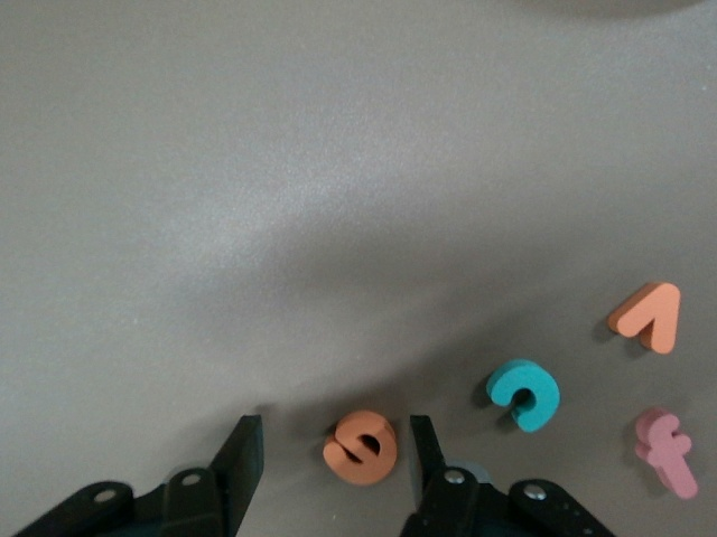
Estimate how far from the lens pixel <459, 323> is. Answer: 16.1 centimeters
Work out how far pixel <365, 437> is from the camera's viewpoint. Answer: 16.1 centimeters
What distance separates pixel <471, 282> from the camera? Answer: 16.0 centimeters
